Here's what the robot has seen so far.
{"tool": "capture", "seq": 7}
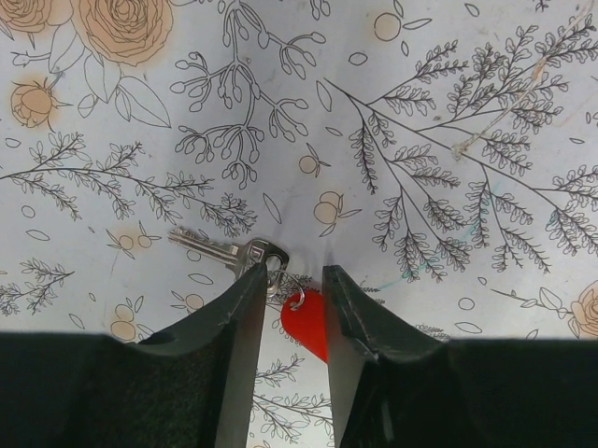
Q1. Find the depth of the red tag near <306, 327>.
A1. about 151 mm

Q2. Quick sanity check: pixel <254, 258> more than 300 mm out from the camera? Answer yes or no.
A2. no

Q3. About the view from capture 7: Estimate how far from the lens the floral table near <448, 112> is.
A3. about 129 mm

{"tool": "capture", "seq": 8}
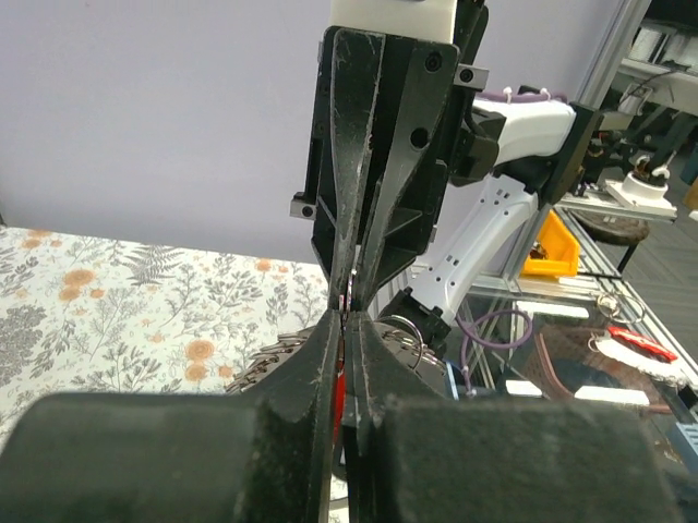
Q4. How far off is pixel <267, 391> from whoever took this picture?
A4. about 77 mm

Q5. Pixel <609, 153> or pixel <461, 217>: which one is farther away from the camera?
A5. pixel <609, 153>

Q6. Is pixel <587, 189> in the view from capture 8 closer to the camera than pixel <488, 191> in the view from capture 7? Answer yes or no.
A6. no

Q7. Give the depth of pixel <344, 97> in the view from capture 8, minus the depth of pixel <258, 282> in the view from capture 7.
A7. 58 mm

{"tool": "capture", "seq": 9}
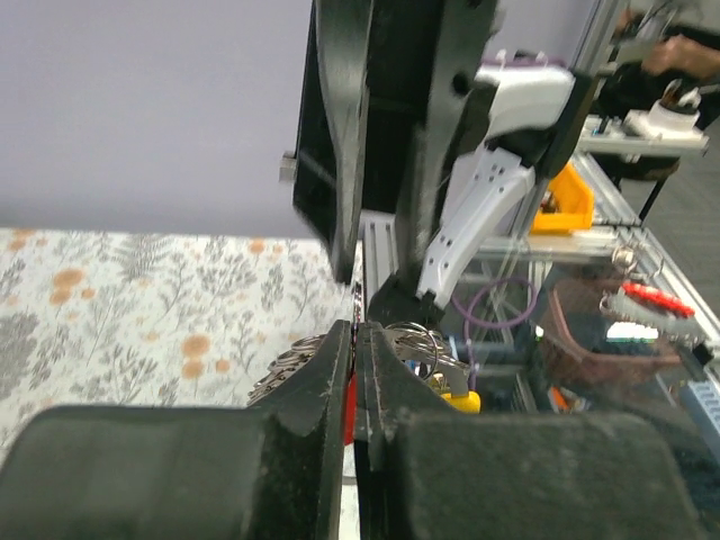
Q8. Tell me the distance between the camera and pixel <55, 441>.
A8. about 32 mm

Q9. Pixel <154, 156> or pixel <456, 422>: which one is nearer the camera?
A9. pixel <456, 422>

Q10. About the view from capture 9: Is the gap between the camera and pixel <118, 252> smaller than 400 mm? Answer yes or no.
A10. no

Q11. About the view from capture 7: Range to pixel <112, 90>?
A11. about 142 mm

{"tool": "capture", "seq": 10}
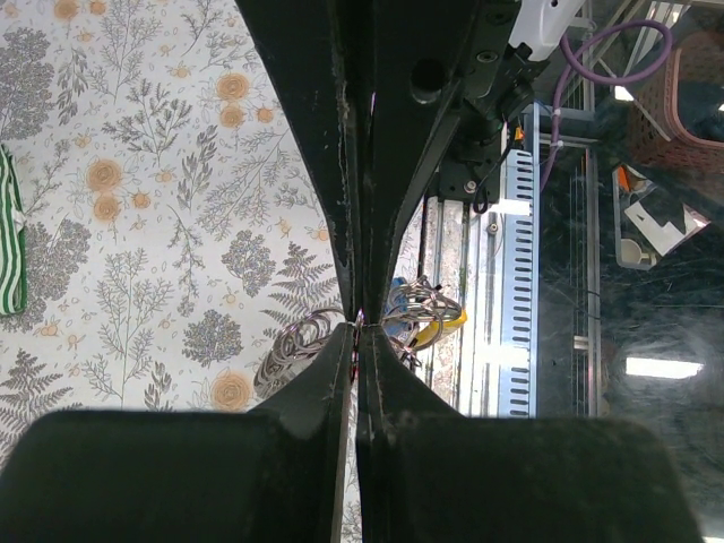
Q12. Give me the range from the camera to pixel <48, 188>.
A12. about 491 mm

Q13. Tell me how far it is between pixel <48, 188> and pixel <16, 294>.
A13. about 125 mm

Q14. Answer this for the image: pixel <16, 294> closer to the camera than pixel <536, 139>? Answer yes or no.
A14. yes

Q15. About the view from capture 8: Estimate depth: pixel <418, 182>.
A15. about 207 mm

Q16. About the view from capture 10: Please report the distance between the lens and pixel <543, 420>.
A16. about 34 mm

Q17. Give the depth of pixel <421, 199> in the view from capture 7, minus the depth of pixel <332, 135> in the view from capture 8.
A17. -42 mm

